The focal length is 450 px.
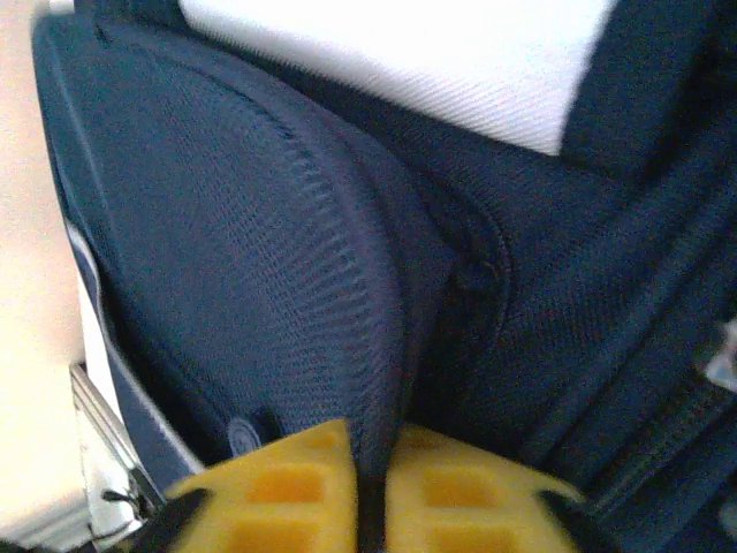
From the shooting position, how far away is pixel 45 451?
70.3 centimetres

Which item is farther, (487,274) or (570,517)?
(487,274)

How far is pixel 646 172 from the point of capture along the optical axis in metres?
0.07

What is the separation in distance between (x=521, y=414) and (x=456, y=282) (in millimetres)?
28

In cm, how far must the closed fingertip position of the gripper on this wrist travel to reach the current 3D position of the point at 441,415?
1.5

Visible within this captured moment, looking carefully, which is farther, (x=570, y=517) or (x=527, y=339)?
(x=527, y=339)

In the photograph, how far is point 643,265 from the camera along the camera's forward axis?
7.2 centimetres

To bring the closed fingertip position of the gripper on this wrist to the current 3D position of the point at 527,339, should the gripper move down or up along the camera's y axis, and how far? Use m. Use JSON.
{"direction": "up", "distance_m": 0.022}

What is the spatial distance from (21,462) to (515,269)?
0.86 meters

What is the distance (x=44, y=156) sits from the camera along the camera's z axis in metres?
0.53

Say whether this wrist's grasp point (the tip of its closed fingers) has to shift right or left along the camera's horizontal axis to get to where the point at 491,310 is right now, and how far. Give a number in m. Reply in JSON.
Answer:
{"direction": "right", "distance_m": 0.022}

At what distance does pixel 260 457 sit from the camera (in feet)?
0.24

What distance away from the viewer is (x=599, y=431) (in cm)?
8.0

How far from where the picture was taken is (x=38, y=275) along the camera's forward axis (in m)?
0.58

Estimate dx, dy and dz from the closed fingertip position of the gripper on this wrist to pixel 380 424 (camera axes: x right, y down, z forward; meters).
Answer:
(0.001, -0.008, -0.017)

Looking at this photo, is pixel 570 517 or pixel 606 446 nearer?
pixel 570 517

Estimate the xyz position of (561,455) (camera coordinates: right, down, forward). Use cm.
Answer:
(3.6, 3.3, 8.4)

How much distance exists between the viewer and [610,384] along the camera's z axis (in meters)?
0.08

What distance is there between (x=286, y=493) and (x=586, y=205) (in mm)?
68

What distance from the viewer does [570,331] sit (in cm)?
8.0

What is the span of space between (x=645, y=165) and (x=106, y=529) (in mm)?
917

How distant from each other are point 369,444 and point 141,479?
0.59 m

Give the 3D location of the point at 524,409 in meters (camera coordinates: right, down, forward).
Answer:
(0.030, 0.025, 0.086)

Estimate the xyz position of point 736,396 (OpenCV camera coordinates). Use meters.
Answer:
(0.054, 0.017, 0.065)

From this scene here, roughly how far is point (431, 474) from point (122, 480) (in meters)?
0.69
